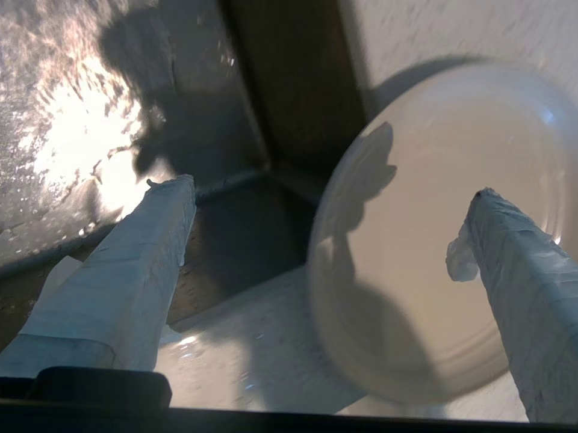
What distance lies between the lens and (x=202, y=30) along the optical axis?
0.373 meters

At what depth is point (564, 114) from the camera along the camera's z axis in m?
0.212

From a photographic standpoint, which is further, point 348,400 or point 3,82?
point 3,82

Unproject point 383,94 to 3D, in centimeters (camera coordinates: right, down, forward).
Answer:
(4.9, -6.3, 19.8)

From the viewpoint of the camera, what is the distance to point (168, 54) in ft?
1.210

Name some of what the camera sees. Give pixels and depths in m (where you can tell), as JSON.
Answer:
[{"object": "counter", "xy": [245, 355], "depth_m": 0.221}, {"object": "plate", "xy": [446, 236]}]

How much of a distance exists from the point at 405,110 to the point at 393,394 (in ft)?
0.527

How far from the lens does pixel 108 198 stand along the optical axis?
1.222 ft

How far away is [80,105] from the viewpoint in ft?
1.169

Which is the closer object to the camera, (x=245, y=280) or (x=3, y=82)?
(x=245, y=280)

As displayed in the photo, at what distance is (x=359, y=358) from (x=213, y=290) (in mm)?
93

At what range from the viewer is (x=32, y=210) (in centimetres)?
35.7

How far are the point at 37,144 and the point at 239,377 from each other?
0.286m

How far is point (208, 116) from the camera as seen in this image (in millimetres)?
386

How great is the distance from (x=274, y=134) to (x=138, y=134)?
0.130 m

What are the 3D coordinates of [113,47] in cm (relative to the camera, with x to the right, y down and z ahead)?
(-16.2, -15.6, 35.7)

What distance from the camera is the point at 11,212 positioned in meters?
0.352
